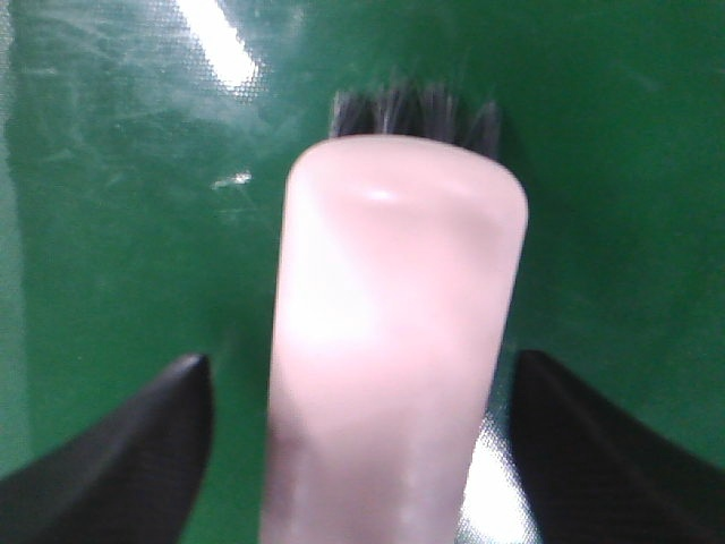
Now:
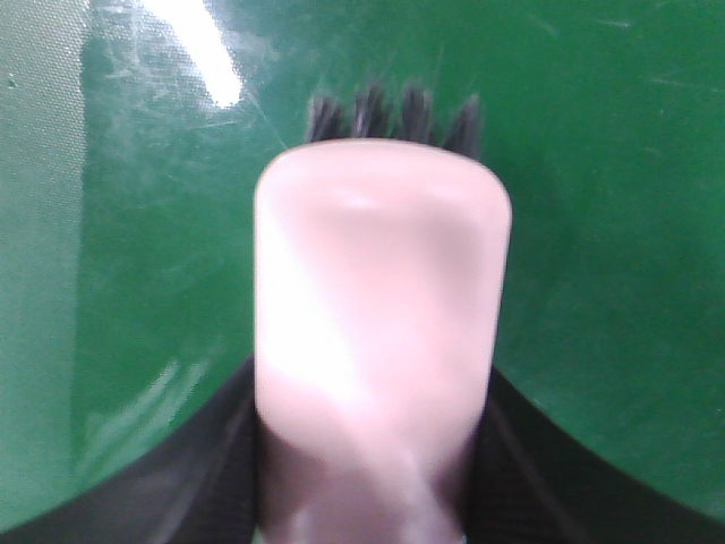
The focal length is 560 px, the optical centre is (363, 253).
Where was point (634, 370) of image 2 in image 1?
out of view
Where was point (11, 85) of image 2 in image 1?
out of view
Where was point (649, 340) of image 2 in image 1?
out of view
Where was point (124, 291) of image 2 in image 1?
[88, 413]
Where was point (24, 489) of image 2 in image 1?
out of view
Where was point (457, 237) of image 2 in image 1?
moved
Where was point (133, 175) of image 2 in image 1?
[89, 277]
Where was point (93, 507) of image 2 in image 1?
on the gripper
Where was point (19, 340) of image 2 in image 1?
out of view
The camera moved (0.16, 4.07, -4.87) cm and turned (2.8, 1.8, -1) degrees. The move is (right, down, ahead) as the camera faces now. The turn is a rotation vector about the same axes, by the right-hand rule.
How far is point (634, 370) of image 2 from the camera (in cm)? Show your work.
Match in image 1: out of view, so can't triangulate
Depth by eye ≈ 21.9 cm
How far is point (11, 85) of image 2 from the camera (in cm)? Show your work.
Match in image 1: out of view, so can't triangulate
Depth by eye ≈ 19.4 cm
